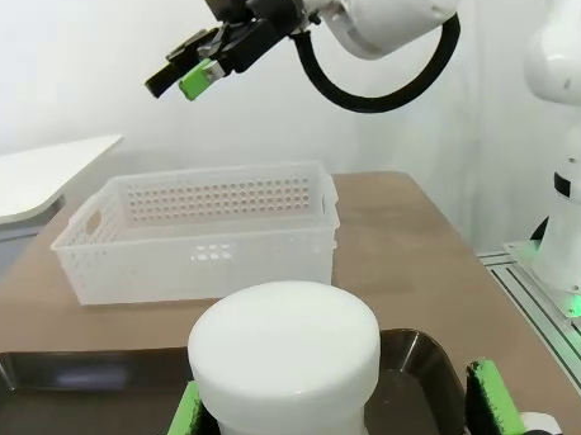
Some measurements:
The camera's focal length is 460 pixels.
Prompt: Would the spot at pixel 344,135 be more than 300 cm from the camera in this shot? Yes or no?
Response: No

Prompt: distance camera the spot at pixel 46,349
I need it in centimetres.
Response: 37.8 cm from the camera.

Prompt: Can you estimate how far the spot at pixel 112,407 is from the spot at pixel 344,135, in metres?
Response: Roughly 1.176 m.

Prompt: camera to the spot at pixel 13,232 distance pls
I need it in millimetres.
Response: Its depth is about 1280 mm.

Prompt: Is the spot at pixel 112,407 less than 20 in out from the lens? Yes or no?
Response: Yes

